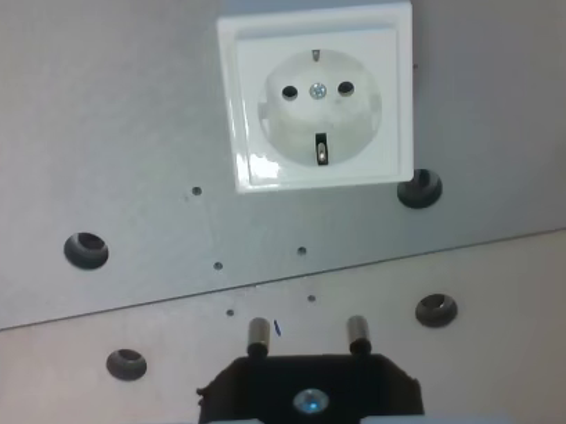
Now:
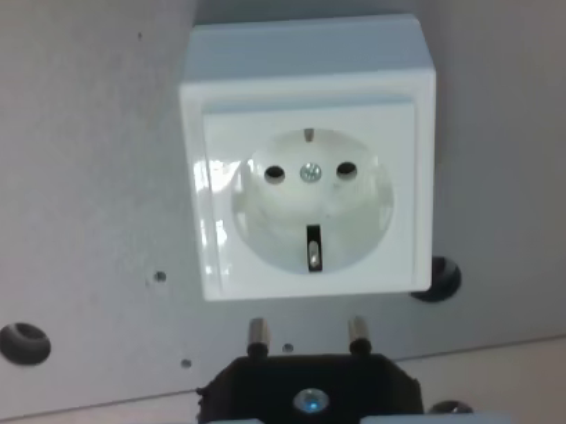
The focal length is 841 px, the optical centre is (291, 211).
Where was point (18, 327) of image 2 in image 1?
[82, 236]
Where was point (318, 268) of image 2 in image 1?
[325, 162]
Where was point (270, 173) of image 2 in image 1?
[286, 93]
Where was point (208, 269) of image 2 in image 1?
[240, 162]
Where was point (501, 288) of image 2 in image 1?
[475, 196]
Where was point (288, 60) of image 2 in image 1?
[299, 0]
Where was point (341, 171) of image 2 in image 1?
[341, 89]
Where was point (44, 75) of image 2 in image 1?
[105, 23]
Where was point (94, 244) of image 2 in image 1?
[144, 164]
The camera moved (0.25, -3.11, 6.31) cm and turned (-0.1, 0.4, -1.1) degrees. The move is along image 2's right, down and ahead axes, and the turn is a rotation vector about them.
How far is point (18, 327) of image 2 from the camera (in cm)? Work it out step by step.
In image 1: (82, 236)
Lens distortion: small
Corrected for the turn = (82, 236) rotated by (0.1, -0.4, 1.1) degrees = (75, 230)
Shift in y = 230 - 327 = -97 px
Pixels from centre = 230 - 211 = 19 px
Depth = (focal length · move down - pixels from centre · move ahead) / shift = (841 · (-3.11) - 19 · 6.31) / (-97) = (-2615.51 - 119.89) / (-97) = -2735.4 / (-97) = 28.2 cm
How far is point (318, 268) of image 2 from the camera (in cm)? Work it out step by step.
In image 1: (325, 162)
Lens distortion: small
Corrected for the turn = (325, 162) rotated by (0.1, -0.4, 1.1) degrees = (320, 161)
Shift in y = 161 - 268 = -107 px
Pixels from centre = 161 - 211 = -50 px
Depth = (focal length · move down - pixels from centre · move ahead) / shift = (841 · (-3.11) - (-50) · 6.31) / (-107) = (-2615.51 - (-315.5)) / (-107) = -2300.01 / (-107) = 21.5 cm
